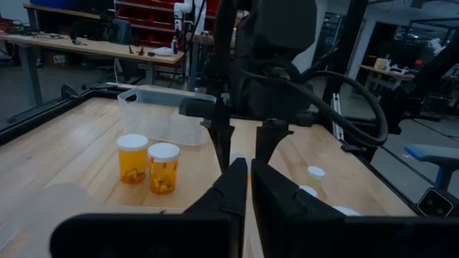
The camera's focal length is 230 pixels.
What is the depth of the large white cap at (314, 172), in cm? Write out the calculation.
Actual size ≈ 2.5 cm
Opposite edges: (308, 170), (324, 175)
Apparent size = √((324 - 308)² + (175 - 170)²) = 17 px
Distance = focal length × actual size / apparent size = 230 × 2.5 / 17 = 33.8 cm
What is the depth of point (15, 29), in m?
2.365
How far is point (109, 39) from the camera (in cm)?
306.1
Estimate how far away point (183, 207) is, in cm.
33.7
